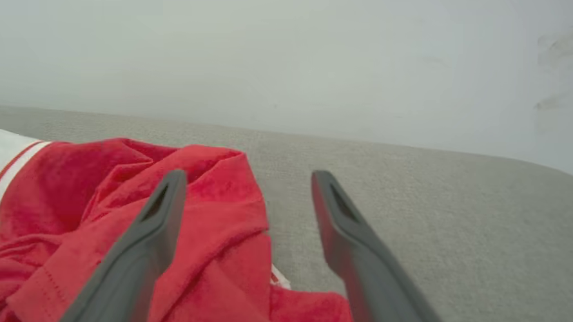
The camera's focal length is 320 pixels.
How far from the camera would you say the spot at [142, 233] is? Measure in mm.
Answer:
Approx. 78 mm.
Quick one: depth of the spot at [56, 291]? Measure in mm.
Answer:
Approx. 123 mm.
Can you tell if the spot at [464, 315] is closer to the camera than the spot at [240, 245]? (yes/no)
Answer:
No.
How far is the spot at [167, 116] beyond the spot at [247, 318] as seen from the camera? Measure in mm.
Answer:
Approx. 447 mm.
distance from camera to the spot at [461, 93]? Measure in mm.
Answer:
Approx. 547 mm.
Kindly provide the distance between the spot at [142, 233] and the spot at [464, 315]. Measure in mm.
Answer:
Approx. 206 mm.
